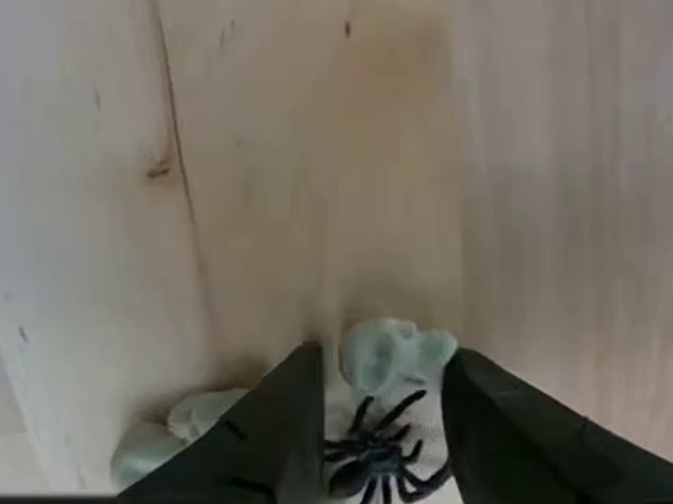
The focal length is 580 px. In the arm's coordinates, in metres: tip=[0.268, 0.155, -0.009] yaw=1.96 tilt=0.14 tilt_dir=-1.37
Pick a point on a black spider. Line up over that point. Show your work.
Black spider: at (378, 462)
Going straight down, the gripper lands at: (398, 376)
Error right in the image ~ -0.002 m
Error up in the image ~ -0.016 m
Image right, in the arm's axes = (cos(yaw), sin(yaw)) = (cos(1.96), sin(1.96)) = (-0.379, 0.925)
Image up, in the arm's axes = (-sin(yaw), cos(yaw)) = (-0.925, -0.379)
Move = error right * image right + error up * image up = -0.002 * (-0.379, 0.925) + (-0.016) * (-0.925, -0.379) = (0.016, 0.004) m
New position = tip + move = (0.268, 0.155) + (0.016, 0.004) = (0.284, 0.159) m
Distance to move = sqrt(0.016**2 + 0.004**2) = 0.016 m
Lined up before the move (within 0.02 m)? 0.016 < 0.02, so yes
